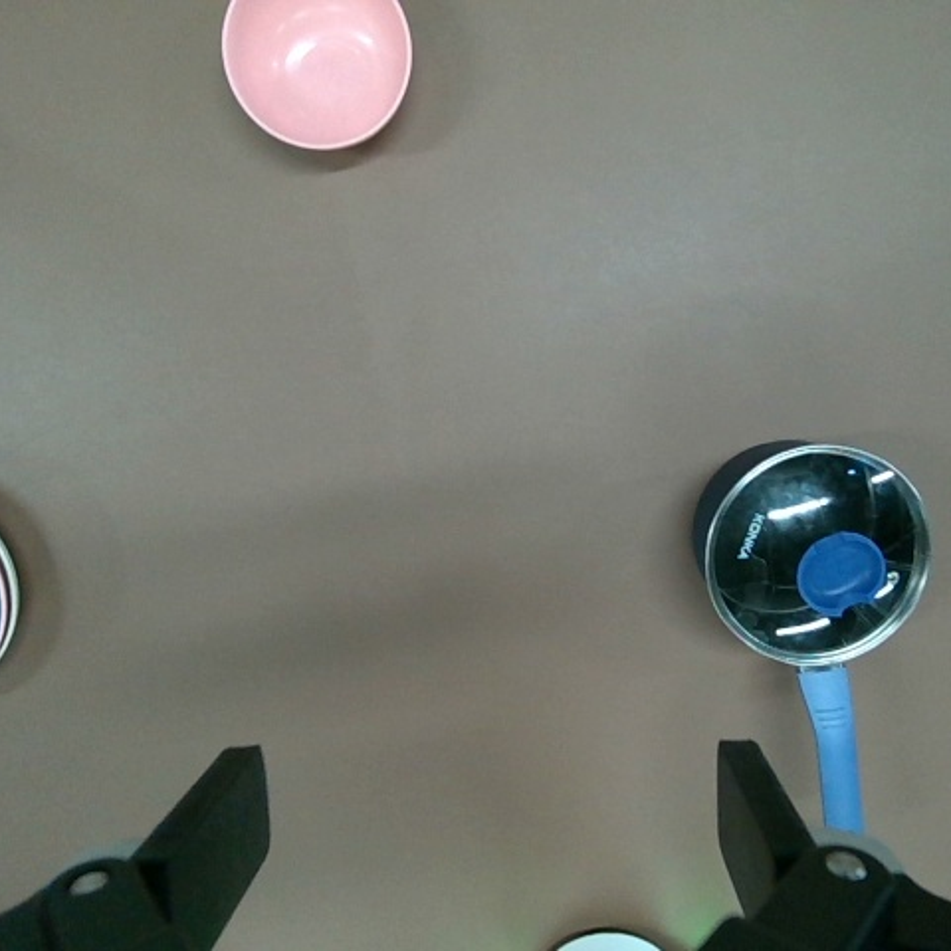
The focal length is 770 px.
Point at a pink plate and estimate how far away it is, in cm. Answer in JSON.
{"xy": [316, 68], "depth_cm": 59.3}
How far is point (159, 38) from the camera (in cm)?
59.3
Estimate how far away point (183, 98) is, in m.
0.600
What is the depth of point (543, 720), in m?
0.688
